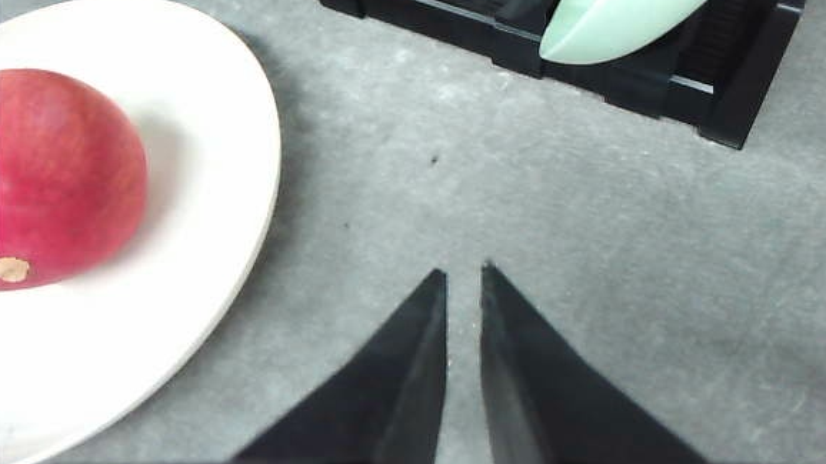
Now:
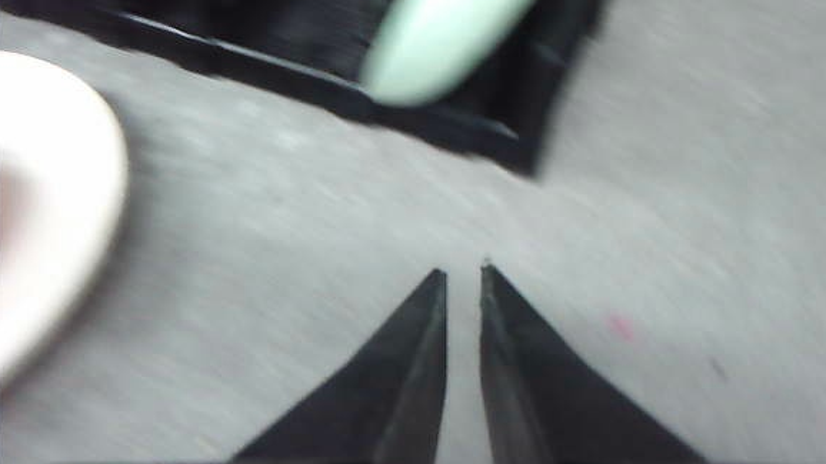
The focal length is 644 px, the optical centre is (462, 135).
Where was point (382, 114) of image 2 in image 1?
[549, 64]
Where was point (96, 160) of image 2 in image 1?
[251, 120]
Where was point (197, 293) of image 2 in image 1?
[363, 267]
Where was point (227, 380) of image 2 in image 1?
hidden
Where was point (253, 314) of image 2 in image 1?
hidden
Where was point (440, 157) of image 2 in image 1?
[619, 115]
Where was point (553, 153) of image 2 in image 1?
[759, 111]
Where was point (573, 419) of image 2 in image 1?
on the gripper
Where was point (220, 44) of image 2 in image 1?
out of view
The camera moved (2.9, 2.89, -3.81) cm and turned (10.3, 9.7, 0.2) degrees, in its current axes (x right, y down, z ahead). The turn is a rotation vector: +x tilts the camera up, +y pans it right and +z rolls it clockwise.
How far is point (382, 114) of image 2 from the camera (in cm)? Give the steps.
In image 1: (549, 64)
Lens distortion: small
Corrected for the turn = (549, 64) rotated by (-10.3, -9.7, -0.2) degrees = (439, 180)
Parallax in y = 180 - 114 = 66 px
Pixels from centre = 180 - 135 = 45 px
Depth = (focal length × move down - pixels from centre × move ahead) / parallax = (644 × 2.89 - 45 × (-3.81)) / 66 = (1861.16 - (-171.45)) / 66 = 2032.61 / 66 = 30.8 cm
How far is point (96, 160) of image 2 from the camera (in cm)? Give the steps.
In image 1: (251, 120)
Lens distortion: small
Corrected for the turn = (251, 120) rotated by (-10.3, -9.7, -0.2) degrees = (118, 241)
Parallax in y = 241 - 160 = 81 px
Pixels from centre = 241 - 135 = 106 px
Depth = (focal length × move down - pixels from centre × move ahead) / parallax = (644 × 2.89 - 106 × (-3.81)) / 81 = (1861.16 - (-403.86)) / 81 = 2265.02 / 81 = 28.0 cm
